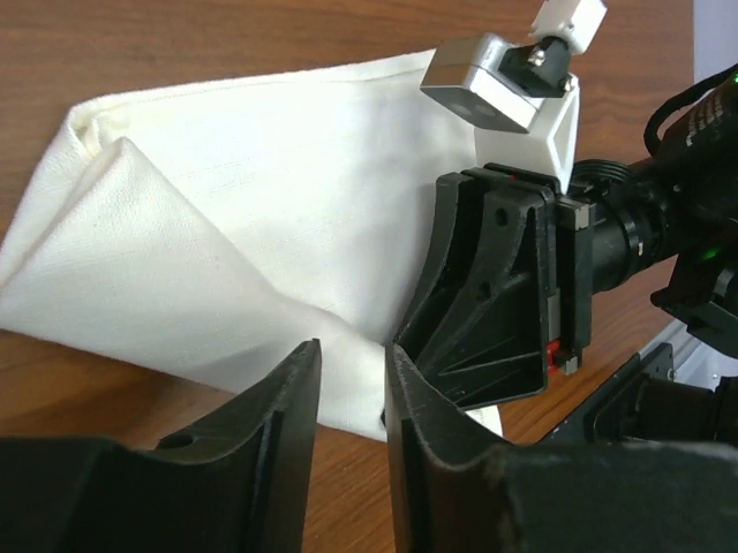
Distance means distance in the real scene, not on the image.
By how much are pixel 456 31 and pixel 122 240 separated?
226mm

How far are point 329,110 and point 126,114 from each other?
0.090 meters

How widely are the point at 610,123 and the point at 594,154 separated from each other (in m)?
0.044

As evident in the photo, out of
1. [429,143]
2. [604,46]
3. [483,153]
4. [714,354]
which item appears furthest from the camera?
[714,354]

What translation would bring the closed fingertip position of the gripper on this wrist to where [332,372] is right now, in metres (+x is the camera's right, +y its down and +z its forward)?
(-0.011, 0.016, 0.047)

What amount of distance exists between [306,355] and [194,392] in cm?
8.1

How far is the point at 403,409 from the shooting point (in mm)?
90

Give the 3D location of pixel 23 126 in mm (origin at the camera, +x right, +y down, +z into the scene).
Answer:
(-113, -50, 143)

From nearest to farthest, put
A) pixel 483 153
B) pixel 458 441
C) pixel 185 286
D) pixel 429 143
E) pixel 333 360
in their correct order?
pixel 458 441 → pixel 185 286 → pixel 333 360 → pixel 483 153 → pixel 429 143

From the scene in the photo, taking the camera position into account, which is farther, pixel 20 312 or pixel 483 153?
pixel 483 153

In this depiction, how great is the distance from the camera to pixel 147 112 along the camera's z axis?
0.164m

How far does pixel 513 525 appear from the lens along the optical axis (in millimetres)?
31

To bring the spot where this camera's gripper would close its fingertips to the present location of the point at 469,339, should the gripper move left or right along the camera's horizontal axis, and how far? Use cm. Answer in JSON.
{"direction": "right", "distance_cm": 5.1}

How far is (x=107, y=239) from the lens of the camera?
0.143 metres

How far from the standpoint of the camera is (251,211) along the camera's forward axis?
0.193 m

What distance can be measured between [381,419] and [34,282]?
147mm

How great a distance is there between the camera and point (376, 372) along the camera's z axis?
0.683ft

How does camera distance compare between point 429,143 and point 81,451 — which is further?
point 429,143

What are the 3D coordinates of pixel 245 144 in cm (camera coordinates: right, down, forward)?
(-5.5, -5.7, 18.9)

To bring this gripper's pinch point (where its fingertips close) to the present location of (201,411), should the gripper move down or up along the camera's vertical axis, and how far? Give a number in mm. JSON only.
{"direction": "down", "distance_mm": 30}

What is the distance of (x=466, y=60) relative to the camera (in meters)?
0.172

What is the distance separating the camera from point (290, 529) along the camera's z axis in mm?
96

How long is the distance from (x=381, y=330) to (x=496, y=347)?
6.3 centimetres

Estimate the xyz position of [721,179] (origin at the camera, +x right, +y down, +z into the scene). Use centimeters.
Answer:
(14.5, -4.2, 18.6)

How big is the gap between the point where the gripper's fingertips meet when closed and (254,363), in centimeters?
5.4

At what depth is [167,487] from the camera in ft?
0.144

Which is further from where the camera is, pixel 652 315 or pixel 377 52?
pixel 652 315
